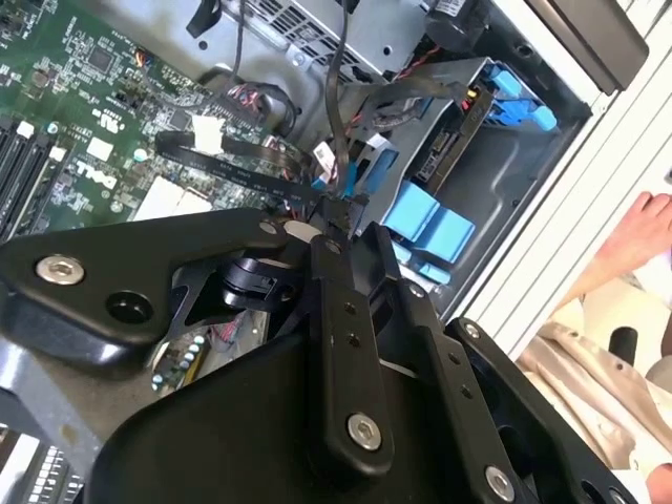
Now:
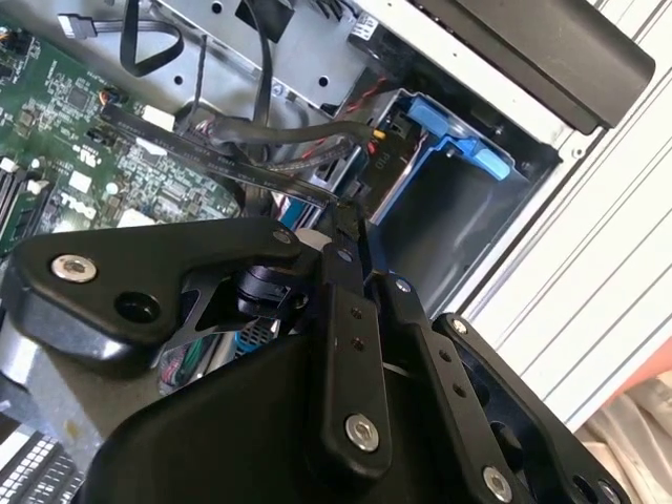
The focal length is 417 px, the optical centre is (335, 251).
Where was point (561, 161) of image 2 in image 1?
[591, 115]
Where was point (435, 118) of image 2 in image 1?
[513, 81]
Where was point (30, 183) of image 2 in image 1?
[54, 149]
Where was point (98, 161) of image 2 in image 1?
[120, 126]
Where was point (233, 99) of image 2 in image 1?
[256, 66]
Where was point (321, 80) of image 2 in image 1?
[385, 49]
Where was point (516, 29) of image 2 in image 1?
[578, 15]
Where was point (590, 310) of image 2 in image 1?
[534, 249]
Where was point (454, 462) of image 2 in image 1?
on the gripper
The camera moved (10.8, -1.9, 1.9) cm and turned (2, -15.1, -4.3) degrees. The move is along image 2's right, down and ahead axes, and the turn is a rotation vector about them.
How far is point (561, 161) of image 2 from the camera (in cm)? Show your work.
Same point in image 1: (591, 115)
Lens distortion: small
Without the rotation = (591, 115) rotated by (-2, 15.1, 4.3) degrees = (784, 129)
Disparity in x = 784 - 561 = 223 px
Pixels from centre = 784 - 335 = 449 px
Depth = (focal length * move right - pixels from centre * move ahead) / disparity = (417 * 10.8 - 449 * 1.9) / 223 = (4503.6 - 853.1) / 223 = 3650.5 / 223 = 16.4 cm
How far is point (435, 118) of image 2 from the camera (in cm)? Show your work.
Same point in image 1: (513, 81)
Lens distortion: small
Without the rotation = (513, 81) rotated by (-2, 15.1, 4.3) degrees = (674, 90)
Disparity in x = 674 - 435 = 239 px
Pixels from centre = 674 - 335 = 339 px
Depth = (focal length * move right - pixels from centre * move ahead) / disparity = (417 * 10.8 - 339 * 1.9) / 239 = (4503.6 - 644.1) / 239 = 3859.5 / 239 = 16.1 cm
